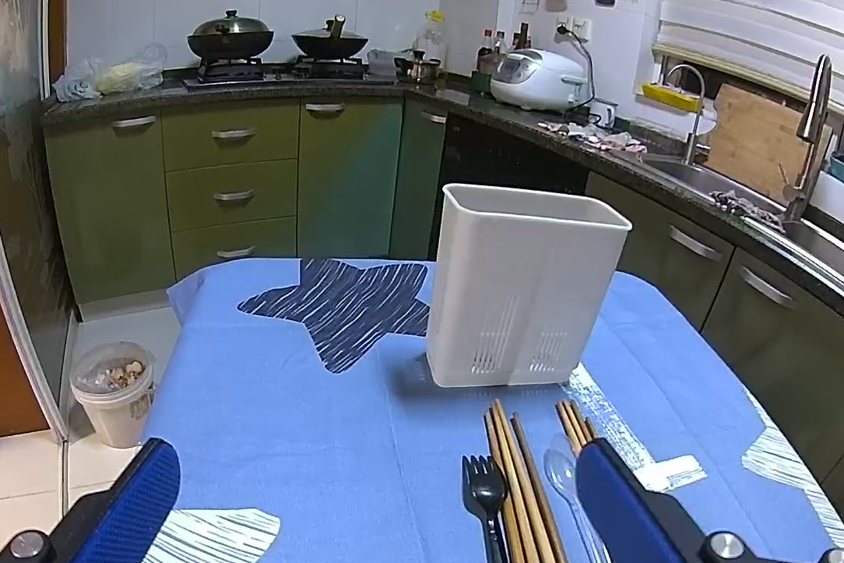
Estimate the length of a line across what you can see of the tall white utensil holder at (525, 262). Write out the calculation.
Real size ≈ 16.4 cm
Edges: (517, 384), (539, 192)
Apparent size = √((539 - 517)² + (384 - 192)²) = 193 px
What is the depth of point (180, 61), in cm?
168.6
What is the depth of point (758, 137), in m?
0.970
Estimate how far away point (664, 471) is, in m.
0.324
